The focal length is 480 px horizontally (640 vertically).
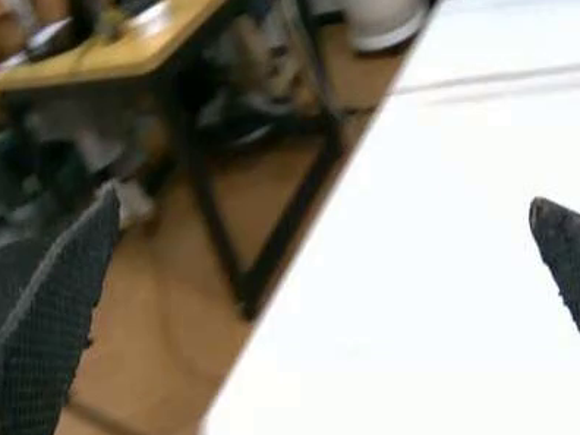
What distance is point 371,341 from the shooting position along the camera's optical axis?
37.8cm

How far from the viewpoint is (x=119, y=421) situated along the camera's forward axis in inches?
59.47

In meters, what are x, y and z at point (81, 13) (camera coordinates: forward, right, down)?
(1.470, -0.665, -0.488)

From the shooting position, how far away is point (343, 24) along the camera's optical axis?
2944mm

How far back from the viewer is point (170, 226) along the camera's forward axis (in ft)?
6.98

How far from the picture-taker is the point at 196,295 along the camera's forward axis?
5.827 feet

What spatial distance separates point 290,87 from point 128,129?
840 mm

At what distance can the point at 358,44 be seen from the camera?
2.46m

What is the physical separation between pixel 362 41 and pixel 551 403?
2.29 metres

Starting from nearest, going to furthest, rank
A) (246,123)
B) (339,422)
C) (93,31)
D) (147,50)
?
(339,422)
(147,50)
(93,31)
(246,123)

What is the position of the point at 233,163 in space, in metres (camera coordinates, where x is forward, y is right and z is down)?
(2.305, -0.275, -0.202)

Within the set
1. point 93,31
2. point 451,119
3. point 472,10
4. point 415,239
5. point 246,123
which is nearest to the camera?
point 415,239

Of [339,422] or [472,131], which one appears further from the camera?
[472,131]

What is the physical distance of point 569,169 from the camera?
42.2 cm

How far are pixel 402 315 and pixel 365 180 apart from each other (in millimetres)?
152

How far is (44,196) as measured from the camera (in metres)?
1.95

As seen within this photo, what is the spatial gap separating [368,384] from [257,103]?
1742 millimetres

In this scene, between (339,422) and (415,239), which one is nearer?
(339,422)

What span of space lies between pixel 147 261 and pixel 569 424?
189.6cm

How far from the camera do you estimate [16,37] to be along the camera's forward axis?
5.764 feet

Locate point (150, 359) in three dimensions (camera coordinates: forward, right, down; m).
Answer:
(1.642, -0.486, 0.368)

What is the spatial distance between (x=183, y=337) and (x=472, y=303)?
1.41 meters

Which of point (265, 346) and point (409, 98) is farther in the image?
point (409, 98)
